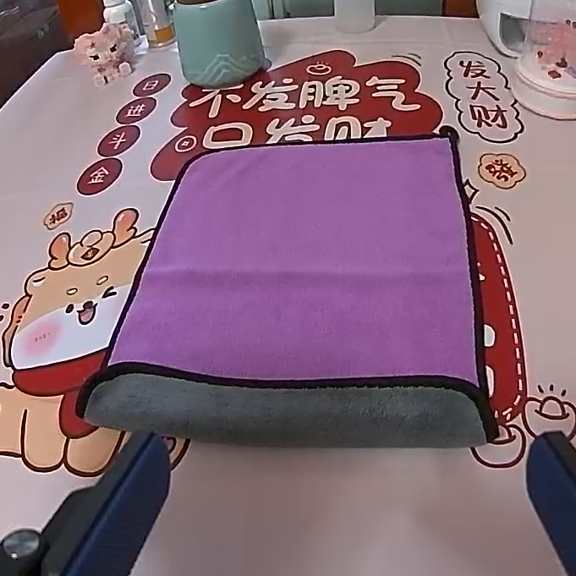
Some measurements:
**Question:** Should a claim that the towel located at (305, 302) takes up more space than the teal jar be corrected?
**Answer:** no

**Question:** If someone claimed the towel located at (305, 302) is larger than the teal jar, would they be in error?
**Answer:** no

